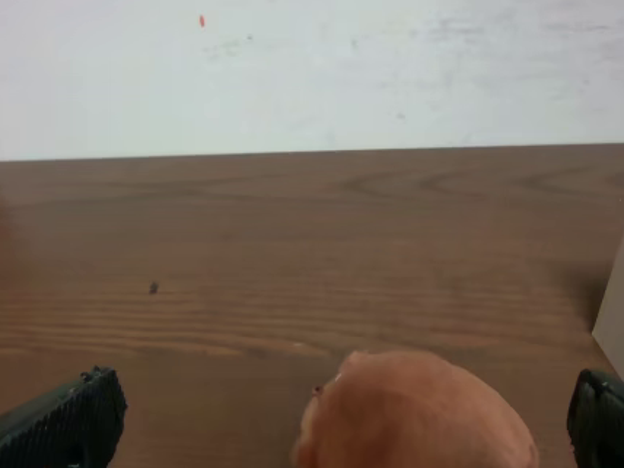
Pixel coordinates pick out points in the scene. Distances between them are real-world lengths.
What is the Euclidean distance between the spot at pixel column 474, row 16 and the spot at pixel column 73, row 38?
It comes to 47.2 centimetres.

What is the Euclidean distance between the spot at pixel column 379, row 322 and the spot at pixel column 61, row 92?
It comes to 51.7 centimetres.

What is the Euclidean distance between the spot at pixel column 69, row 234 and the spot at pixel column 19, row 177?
It comes to 20.4 centimetres.

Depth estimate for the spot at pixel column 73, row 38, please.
Maybe 57.8 centimetres.

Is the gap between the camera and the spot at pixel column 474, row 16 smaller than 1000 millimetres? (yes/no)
Yes.

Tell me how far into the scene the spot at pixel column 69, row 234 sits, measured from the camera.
49.7 centimetres.

